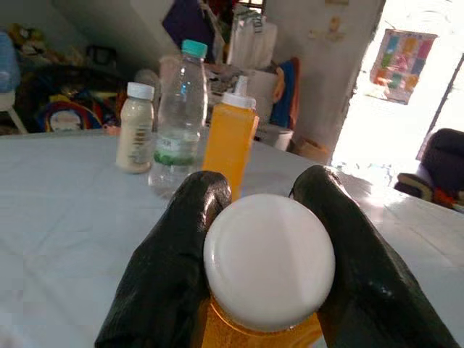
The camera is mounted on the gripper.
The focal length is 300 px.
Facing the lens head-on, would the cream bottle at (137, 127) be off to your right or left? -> right
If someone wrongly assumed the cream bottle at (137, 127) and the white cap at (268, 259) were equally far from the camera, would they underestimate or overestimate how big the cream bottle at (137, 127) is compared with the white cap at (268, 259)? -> underestimate
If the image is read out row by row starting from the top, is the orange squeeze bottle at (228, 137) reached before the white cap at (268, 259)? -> yes
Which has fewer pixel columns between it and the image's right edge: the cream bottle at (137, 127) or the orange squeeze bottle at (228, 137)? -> the orange squeeze bottle
